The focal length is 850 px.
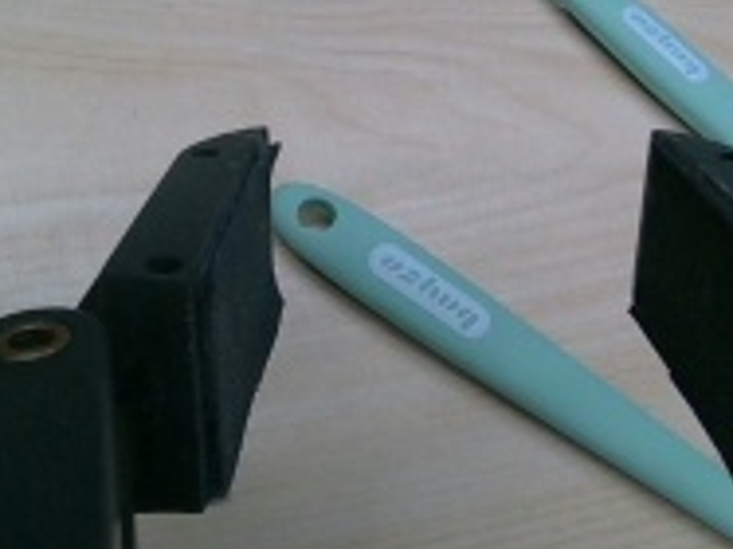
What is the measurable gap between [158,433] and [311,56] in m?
0.115

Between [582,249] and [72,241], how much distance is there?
0.097 metres

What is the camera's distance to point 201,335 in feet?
0.258

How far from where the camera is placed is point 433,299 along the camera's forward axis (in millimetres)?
152

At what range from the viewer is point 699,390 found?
96 mm

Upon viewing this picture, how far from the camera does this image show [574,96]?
7.43 inches

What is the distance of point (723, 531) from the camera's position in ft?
0.490

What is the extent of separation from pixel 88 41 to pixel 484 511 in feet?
0.383

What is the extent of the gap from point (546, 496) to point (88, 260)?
0.089 m

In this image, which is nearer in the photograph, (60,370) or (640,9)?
(60,370)

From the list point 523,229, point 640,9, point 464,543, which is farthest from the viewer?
point 640,9

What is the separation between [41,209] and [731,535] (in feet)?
0.438

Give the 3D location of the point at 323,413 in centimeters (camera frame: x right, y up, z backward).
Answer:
(-0.7, -2.3, -14.8)

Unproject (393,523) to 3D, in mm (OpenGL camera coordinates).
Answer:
(5, -40, -143)

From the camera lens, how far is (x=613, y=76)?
19.3cm

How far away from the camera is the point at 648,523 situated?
151 mm

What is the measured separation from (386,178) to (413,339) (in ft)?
0.111

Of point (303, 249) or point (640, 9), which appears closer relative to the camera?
point (303, 249)

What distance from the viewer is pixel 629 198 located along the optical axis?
18.0 centimetres

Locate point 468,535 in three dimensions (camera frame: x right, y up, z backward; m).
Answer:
(0.017, -0.043, -0.144)

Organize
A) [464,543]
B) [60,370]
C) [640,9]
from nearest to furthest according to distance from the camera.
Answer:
[60,370] < [464,543] < [640,9]

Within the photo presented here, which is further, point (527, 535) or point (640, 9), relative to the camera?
point (640, 9)

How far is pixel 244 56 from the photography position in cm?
17.5
